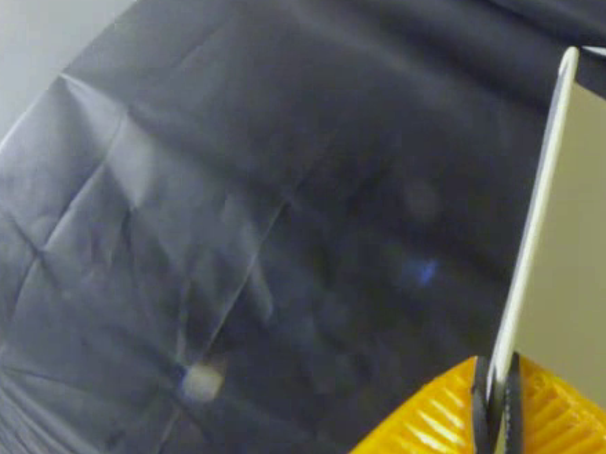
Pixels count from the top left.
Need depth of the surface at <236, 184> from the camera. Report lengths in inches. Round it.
About 32 inches

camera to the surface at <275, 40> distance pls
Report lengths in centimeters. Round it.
About 90 centimeters

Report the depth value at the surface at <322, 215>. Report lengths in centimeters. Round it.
About 75 centimeters

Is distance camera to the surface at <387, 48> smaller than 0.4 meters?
No

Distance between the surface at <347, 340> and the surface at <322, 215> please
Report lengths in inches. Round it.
About 9 inches

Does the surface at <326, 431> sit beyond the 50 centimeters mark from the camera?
Yes

